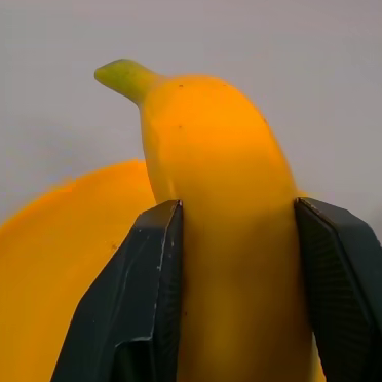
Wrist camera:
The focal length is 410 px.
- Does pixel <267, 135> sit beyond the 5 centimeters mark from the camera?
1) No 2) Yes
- 2)
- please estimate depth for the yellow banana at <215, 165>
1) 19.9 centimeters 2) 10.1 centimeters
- 2)
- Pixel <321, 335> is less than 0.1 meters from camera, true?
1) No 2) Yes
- 2)
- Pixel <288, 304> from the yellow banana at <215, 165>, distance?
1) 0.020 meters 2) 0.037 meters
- 2)
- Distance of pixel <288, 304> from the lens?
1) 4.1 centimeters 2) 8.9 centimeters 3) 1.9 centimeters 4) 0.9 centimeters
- 2)
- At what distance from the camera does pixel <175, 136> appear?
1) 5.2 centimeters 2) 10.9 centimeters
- 2)
